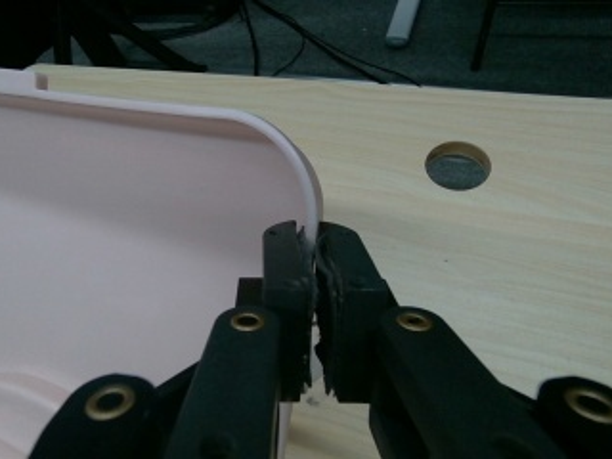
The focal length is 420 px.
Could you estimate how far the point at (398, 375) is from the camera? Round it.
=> Roughly 7 centimeters from the viewpoint.
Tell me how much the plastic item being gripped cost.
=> I can't tell what the plastic item cost from this photo.
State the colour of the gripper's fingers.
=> Black
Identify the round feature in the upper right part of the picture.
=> A hole through the tabletop
